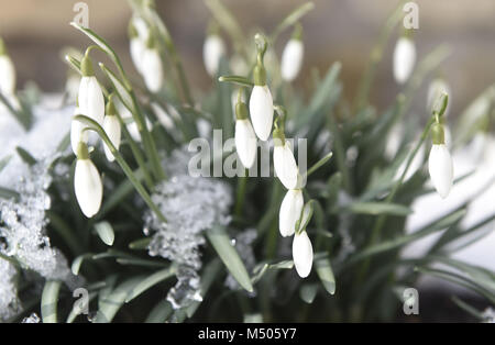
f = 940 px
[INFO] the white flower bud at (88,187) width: 0.009 metres.
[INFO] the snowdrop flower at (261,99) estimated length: 0.034 metres.
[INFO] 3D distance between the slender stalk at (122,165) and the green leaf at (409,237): 0.121 metres.
